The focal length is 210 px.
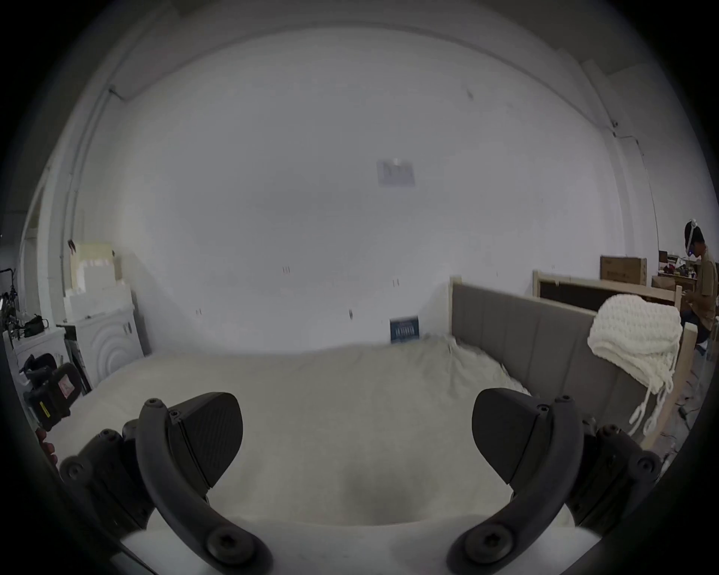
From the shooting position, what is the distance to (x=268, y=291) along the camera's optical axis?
1138mm

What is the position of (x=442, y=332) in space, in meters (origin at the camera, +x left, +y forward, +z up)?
(-0.522, 1.266, -0.279)

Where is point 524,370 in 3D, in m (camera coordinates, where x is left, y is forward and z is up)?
(-0.562, 0.550, -0.280)

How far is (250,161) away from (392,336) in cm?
137.0

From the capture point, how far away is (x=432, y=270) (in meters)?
1.218

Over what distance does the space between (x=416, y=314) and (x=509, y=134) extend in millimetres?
1654

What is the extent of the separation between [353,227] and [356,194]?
0.632ft

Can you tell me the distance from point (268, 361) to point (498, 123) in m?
2.334

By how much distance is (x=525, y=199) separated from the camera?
121.5 centimetres

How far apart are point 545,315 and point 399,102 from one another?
1.474 metres

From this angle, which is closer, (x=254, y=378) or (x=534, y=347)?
(x=534, y=347)

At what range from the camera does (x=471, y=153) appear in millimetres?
1141

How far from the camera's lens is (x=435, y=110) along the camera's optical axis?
3.530 ft

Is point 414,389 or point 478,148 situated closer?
point 414,389

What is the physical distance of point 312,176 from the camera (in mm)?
1085

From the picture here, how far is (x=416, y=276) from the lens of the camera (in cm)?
121.4

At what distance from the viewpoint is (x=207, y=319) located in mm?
1113

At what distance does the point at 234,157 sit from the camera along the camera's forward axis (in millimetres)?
1007

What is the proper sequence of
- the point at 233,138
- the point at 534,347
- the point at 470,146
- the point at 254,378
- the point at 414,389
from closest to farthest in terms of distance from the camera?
the point at 534,347, the point at 414,389, the point at 254,378, the point at 233,138, the point at 470,146

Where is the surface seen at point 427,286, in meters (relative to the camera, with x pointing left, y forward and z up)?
(-0.399, 1.225, 0.012)

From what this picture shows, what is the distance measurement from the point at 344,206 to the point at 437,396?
3.347 ft

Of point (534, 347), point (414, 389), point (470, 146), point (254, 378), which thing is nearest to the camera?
point (534, 347)

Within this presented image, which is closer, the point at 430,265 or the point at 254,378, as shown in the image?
the point at 254,378
